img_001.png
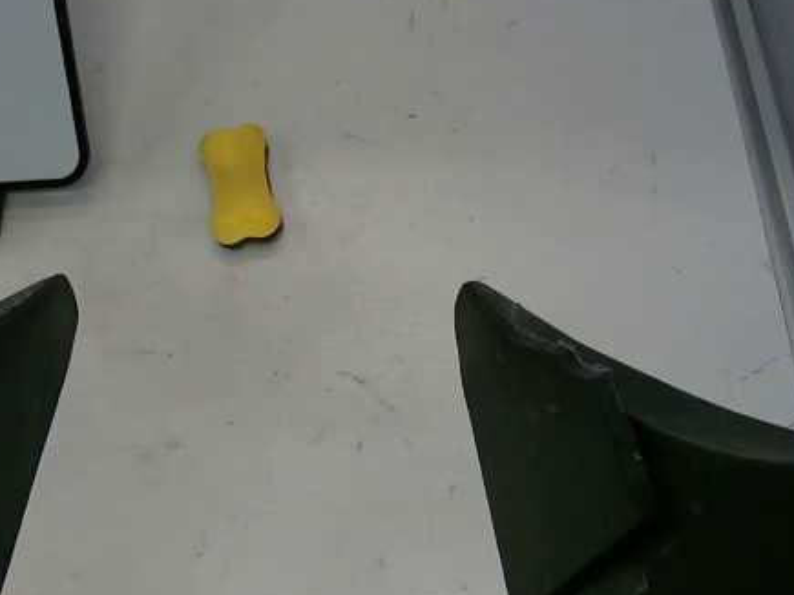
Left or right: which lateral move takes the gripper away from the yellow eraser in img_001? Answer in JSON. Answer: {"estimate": "right"}
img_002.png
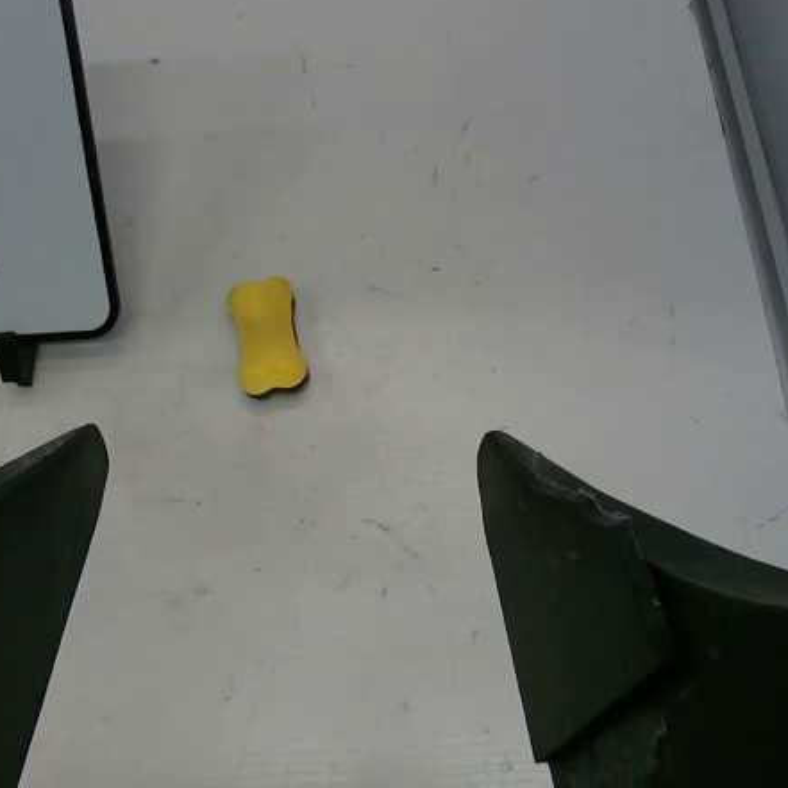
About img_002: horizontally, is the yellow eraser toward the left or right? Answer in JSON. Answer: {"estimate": "left"}
